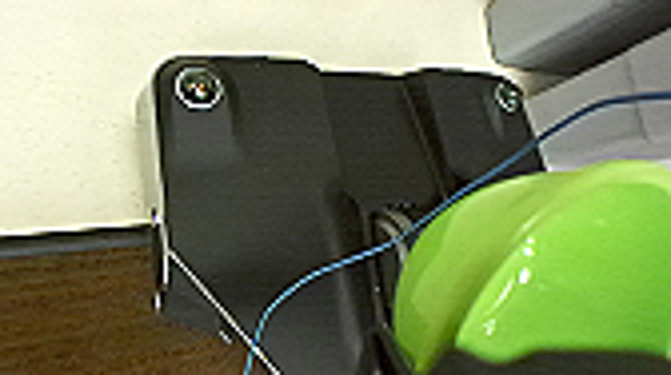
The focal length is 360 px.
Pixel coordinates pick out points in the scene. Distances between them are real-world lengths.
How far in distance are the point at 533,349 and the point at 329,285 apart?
29.8 cm

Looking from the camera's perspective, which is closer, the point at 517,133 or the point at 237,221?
the point at 237,221

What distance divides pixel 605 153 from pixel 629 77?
0.156m

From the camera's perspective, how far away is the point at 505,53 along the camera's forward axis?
895mm

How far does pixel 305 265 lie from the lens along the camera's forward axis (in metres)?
0.432

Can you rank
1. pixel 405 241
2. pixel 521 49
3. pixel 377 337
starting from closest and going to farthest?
pixel 377 337, pixel 405 241, pixel 521 49

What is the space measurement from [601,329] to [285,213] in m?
0.345

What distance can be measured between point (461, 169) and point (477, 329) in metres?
0.464

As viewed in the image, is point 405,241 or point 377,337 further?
point 405,241

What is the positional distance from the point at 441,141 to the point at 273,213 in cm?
30.4

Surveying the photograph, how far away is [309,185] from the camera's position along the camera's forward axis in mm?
467

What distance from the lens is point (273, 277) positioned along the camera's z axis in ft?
1.368

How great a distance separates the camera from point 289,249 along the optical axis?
17.03 inches

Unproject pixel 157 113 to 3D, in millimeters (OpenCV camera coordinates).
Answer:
(-211, -88, 430)

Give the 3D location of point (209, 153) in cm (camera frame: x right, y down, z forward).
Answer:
(-15.3, -4.2, 44.0)

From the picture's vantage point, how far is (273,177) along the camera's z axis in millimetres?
457

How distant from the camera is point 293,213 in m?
0.449

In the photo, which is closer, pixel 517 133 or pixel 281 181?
pixel 281 181

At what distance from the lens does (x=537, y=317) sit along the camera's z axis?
0.159m

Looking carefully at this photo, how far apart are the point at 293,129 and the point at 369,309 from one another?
248 millimetres

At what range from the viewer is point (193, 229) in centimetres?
41.0

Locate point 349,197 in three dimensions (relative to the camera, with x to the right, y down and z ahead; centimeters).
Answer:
(1.8, 1.3, 46.7)

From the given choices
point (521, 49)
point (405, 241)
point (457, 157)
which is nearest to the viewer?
point (405, 241)
